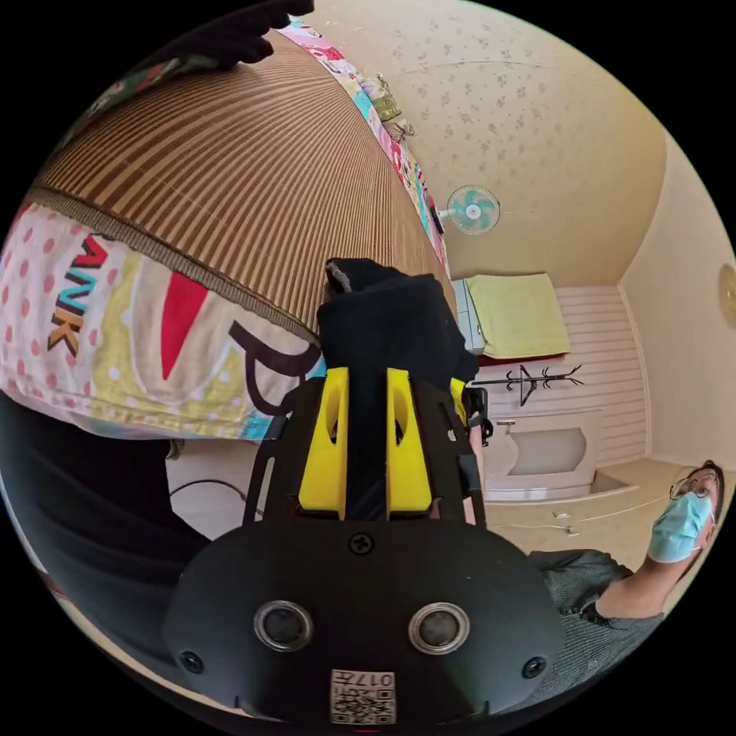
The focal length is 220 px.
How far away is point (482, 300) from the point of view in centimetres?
236.8

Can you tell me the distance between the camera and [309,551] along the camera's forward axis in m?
0.043

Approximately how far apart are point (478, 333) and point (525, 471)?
1.854 metres

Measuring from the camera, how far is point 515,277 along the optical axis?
226.8 cm

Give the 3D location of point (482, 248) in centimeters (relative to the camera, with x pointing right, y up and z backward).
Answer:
(127.3, 142.0, -200.4)

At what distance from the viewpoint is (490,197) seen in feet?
3.829

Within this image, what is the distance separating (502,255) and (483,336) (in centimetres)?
101.6

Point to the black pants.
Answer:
(387, 330)

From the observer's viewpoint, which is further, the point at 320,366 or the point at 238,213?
the point at 320,366

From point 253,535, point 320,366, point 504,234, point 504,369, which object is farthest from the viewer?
point 504,369

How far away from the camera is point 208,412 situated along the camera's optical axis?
139mm

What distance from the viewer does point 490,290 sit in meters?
2.359

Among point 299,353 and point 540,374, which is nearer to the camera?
point 299,353

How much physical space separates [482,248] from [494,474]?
277.7cm

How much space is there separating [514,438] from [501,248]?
2302mm

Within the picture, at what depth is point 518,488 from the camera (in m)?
2.165

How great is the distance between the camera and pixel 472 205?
4.156 feet

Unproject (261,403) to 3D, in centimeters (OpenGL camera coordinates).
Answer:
(-9.9, -2.6, -18.2)
